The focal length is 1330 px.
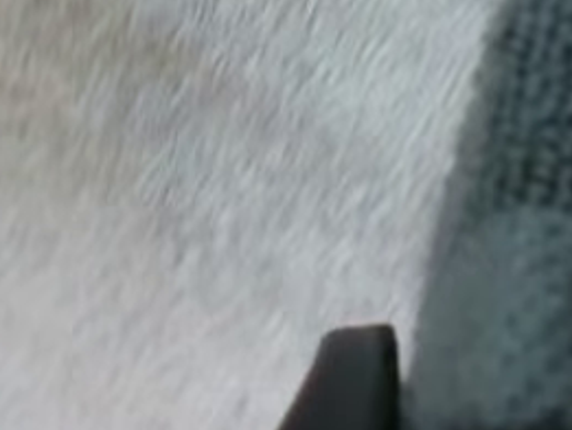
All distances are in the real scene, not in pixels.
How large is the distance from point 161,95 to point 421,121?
0.060 metres

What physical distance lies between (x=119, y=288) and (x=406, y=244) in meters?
0.069

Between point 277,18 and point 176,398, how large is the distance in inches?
3.13

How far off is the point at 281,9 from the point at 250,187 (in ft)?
0.115

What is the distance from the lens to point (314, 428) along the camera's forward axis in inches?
3.71

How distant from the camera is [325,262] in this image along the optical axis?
25.2 cm

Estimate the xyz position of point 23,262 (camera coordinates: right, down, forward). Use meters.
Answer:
(-0.057, 0.010, 0.296)

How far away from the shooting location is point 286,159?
0.838 ft

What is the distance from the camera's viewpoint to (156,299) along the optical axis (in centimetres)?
27.6

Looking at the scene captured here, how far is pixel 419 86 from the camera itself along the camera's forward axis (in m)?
0.238

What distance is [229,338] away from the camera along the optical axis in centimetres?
26.6

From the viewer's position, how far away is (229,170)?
26.4 centimetres

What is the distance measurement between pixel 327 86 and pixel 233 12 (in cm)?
2.6

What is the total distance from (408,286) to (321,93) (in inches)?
1.57

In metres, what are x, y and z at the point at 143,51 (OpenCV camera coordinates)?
(-0.029, -0.033, 0.273)

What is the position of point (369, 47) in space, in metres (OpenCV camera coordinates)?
(0.015, -0.031, 0.243)

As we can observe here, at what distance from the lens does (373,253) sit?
0.807ft

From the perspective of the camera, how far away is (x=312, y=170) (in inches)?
9.93
